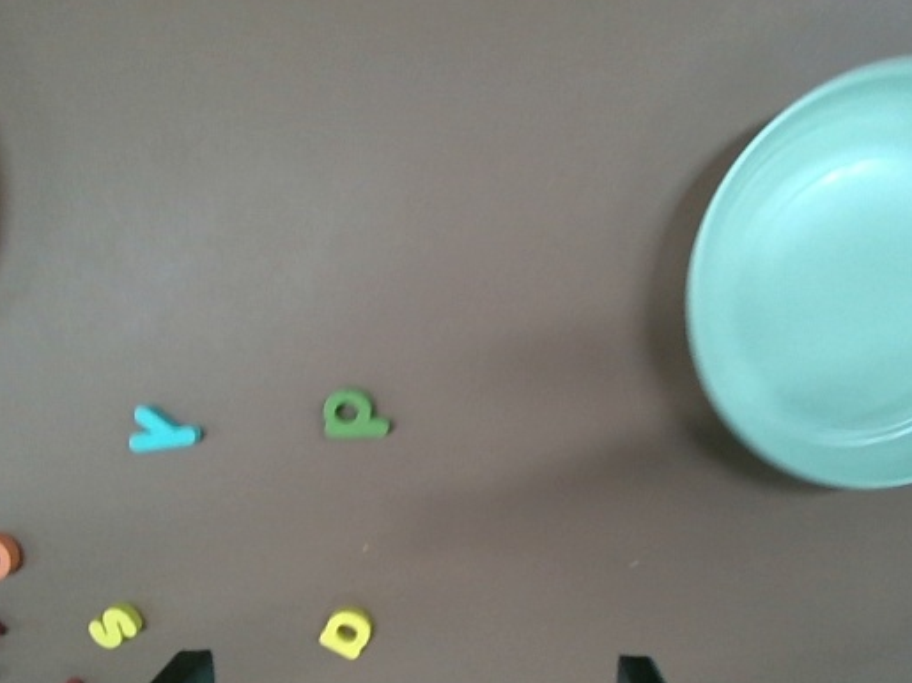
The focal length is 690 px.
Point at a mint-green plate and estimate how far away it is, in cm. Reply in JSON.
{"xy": [857, 294], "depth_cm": 34.3}
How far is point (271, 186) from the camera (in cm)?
33.2
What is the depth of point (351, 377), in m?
0.353
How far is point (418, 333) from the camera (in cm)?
34.8
